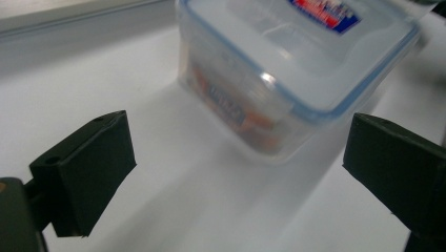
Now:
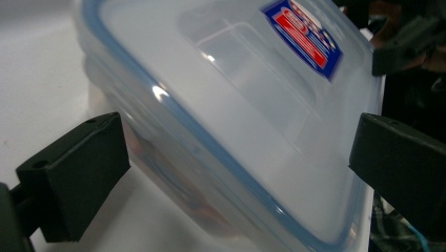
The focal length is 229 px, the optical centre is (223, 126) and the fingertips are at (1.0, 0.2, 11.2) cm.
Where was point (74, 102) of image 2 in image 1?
[170, 72]
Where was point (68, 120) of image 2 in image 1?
[167, 81]
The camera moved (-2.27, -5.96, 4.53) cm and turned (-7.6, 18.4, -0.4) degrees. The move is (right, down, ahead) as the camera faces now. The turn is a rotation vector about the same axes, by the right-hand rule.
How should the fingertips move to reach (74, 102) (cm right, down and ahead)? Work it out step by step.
Same point in image 1: (170, 72)
Lens distortion: small
With the camera's turn undone = (170, 72) rotated by (7.6, -18.4, 0.4) degrees = (79, 27)
Parallax in y = 27 - 102 = -75 px
Pixels from centre = 27 - 126 = -99 px
Depth = (focal length * move down - pixels from centre * move ahead) / parallax = (229 * (-5.96) - (-99) * 4.53) / (-75) = (-1364.84 - (-448.47)) / (-75) = -916.37 / (-75) = 12.2 cm
Right of the camera = (x - centre x) * depth / focal length = (74 - 223) * 12.2 / 229 = -7.9 cm
Down from the camera = (y - centre y) * depth / focal length = (102 - 126) * 12.2 / 229 = -1.3 cm
Offset = (right, down, depth) - fingertips = (-7.9, -1.3, 12.2) - (1.0, 0.2, 11.2) = (-8.9, -1.5, 1.0) cm
Between the fingers? no
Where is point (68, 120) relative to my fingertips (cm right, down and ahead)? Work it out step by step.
Same point in image 1: (167, 81)
Lens distortion: small
With the camera's turn undone = (167, 81) rotated by (7.6, -18.4, 0.4) degrees = (75, 38)
Parallax in y = 38 - 120 = -82 px
Pixels from centre = 38 - 126 = -88 px
Depth = (focal length * move down - pixels from centre * move ahead) / parallax = (229 * (-5.96) - (-88) * 4.53) / (-82) = (-1364.84 - (-398.64)) / (-82) = -966.2 / (-82) = 11.8 cm
Right of the camera = (x - centre x) * depth / focal length = (68 - 223) * 11.8 / 229 = -8.0 cm
Down from the camera = (y - centre y) * depth / focal length = (120 - 126) * 11.8 / 229 = -0.3 cm
Offset = (right, down, depth) - fingertips = (-8.0, -0.3, 11.8) - (1.0, 0.2, 11.2) = (-9.0, -0.5, 0.6) cm
Between the fingers? no
